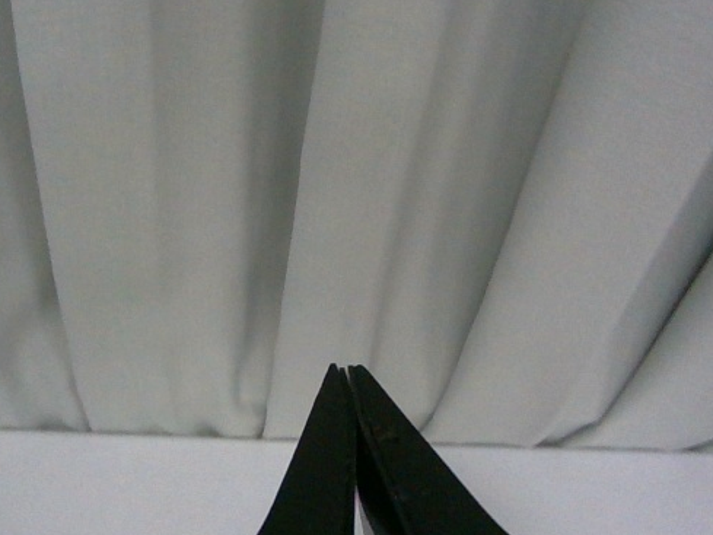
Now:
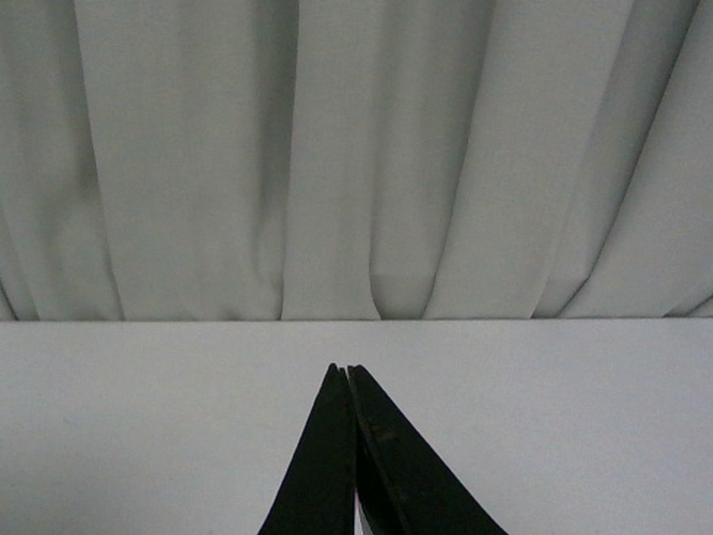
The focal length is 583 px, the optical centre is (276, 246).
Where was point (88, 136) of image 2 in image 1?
[48, 259]
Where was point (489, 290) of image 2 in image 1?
[492, 425]
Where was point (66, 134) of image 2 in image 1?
[22, 258]
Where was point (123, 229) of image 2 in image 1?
[87, 354]
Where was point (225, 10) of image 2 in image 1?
[211, 153]
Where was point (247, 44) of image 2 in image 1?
[235, 188]
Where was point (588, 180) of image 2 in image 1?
[614, 333]
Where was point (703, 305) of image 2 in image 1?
out of view
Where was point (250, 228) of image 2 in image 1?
[231, 359]
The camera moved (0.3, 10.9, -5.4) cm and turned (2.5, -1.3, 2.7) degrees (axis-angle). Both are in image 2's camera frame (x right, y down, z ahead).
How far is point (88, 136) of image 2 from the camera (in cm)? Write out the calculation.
Same point in image 1: (48, 259)
Lens distortion: small
Without the rotation = (48, 259) rotated by (-2.5, 1.3, -2.7) degrees = (64, 295)
Disparity in y = 295 - 136 = 159 px
Pixels from centre = 295 - 246 = 49 px
Depth = (focal length * move down - pixels from centre * move ahead) / disparity = (583 * 10.9 - 49 * (-5.4)) / 159 = (6354.7 - (-264.6)) / 159 = 6619.3 / 159 = 41.6 cm
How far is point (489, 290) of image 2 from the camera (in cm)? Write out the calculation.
Same point in image 1: (492, 425)
Lens distortion: small
Without the rotation = (492, 425) rotated by (-2.5, 1.3, -2.7) degrees = (519, 444)
Disparity in y = 444 - 290 = 154 px
Pixels from centre = 444 - 246 = 198 px
Depth = (focal length * move down - pixels from centre * move ahead) / disparity = (583 * 10.9 - 198 * (-5.4)) / 154 = (6354.7 - (-1069.2)) / 154 = 7423.9 / 154 = 48.2 cm
